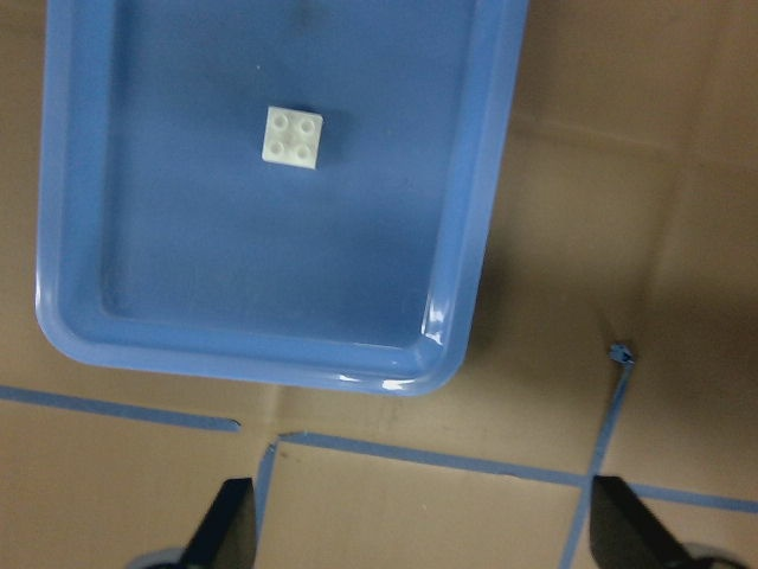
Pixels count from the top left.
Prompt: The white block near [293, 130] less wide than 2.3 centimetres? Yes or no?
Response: No

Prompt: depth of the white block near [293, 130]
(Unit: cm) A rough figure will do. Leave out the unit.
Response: 35

